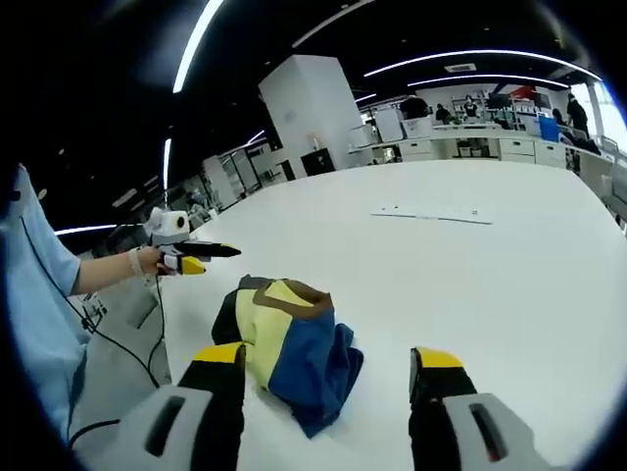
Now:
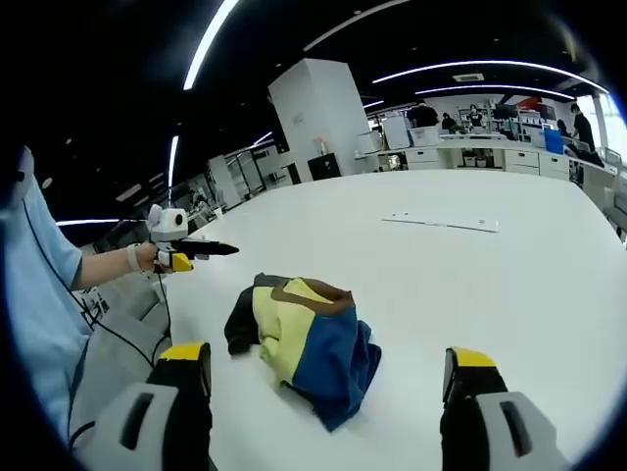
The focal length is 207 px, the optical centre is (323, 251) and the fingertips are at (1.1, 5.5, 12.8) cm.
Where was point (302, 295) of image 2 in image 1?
[281, 299]
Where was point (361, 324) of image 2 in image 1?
[342, 327]
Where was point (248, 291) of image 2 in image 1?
[232, 295]
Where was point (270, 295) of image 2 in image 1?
[252, 299]
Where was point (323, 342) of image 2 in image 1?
[300, 347]
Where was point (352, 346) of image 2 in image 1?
[328, 351]
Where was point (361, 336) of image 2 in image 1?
[341, 339]
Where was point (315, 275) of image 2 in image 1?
[301, 276]
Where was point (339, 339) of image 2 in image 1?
[316, 343]
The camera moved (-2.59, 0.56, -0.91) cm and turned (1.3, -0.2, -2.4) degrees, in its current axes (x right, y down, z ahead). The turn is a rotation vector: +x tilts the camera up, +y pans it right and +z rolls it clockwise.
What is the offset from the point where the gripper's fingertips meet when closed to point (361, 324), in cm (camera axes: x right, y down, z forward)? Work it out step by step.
In image 1: (342, 327)
Lens distortion: too large to triangulate
Depth ≈ 22.3 cm
Right of the camera ≈ 4.4 cm
Down from the camera ≈ 8.3 cm
From the fingertips = (right, down, depth) - fingertips = (4.4, 8.3, 22.3) - (1.1, 5.5, 12.8) = (3.3, 2.8, 9.5) cm
Would closing now pinch that exact spot? no
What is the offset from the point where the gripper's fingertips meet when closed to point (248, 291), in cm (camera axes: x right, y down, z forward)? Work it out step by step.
In image 1: (232, 295)
Lens distortion: too large to triangulate
Depth ≈ 31.0 cm
Right of the camera ≈ -12.0 cm
Down from the camera ≈ 6.5 cm
From the fingertips = (right, down, depth) - fingertips = (-12.0, 6.5, 31.0) - (1.1, 5.5, 12.8) = (-13.1, 1.0, 18.2) cm
Would closing now pinch that exact spot? no
